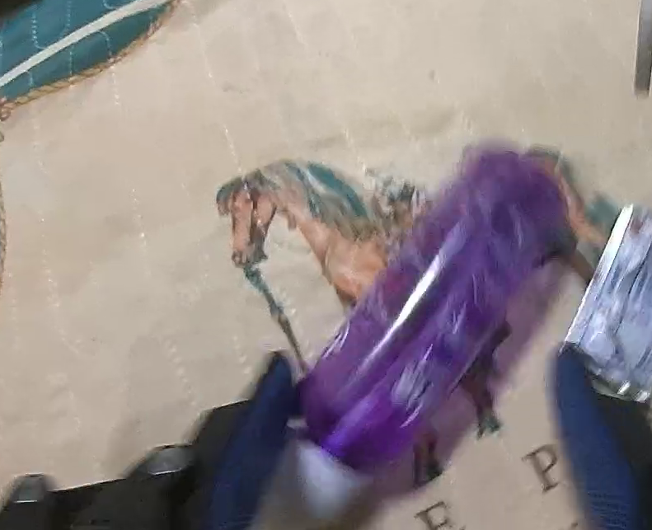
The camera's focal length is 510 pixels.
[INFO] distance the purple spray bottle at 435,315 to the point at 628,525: 6.5 centimetres
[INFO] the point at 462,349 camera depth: 11.2 centimetres
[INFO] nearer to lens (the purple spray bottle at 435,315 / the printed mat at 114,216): the purple spray bottle
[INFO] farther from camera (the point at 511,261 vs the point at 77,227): the point at 77,227
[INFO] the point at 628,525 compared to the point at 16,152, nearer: the point at 628,525
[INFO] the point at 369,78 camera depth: 17.0 centimetres
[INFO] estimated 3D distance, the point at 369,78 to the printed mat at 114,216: 10.1 centimetres
